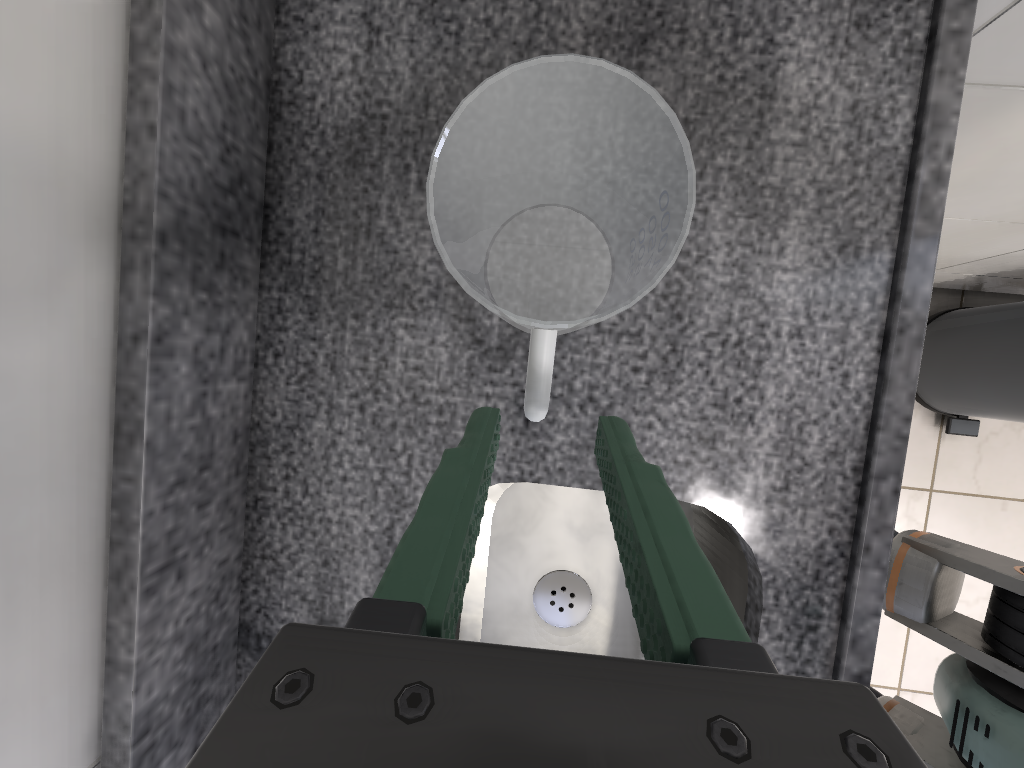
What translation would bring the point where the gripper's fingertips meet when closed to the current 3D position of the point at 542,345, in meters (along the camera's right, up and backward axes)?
(-0.001, 0.036, -0.015)

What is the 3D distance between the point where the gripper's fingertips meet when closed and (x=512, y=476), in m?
0.161

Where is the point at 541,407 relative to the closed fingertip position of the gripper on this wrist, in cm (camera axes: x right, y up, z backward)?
(-0.1, 0.8, -2.3)

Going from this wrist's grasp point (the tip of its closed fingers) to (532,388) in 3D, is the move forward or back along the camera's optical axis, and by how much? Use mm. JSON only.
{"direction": "forward", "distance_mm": 19}

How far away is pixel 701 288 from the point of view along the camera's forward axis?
0.986 ft

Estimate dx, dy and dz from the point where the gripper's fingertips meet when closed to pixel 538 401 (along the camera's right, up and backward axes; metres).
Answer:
(-0.002, 0.011, -0.021)

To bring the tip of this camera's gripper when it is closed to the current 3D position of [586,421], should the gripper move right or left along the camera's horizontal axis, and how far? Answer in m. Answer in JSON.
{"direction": "right", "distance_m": 0.043}

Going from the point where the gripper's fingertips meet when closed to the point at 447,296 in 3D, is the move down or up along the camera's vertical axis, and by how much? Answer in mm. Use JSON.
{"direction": "up", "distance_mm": 87}

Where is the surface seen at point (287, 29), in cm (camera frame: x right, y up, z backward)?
(-17.3, 27.3, -31.0)

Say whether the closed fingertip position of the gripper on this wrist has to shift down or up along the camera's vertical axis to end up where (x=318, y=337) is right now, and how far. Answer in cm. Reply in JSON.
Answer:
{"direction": "up", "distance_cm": 5.6}

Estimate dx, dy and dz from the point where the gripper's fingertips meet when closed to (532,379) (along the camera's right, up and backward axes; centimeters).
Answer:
(-0.5, 2.1, -1.9)

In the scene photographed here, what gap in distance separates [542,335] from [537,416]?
0.040 m

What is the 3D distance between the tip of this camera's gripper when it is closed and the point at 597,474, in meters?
0.163

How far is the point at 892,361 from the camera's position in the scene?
0.946 feet

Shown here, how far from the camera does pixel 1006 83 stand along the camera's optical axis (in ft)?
1.290

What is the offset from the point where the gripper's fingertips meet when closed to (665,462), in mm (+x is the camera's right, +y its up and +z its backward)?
(103, -41, -143)

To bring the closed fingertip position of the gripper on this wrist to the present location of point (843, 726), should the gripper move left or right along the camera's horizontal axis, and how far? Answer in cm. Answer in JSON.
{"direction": "right", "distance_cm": 2.5}

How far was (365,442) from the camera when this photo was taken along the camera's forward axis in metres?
0.323
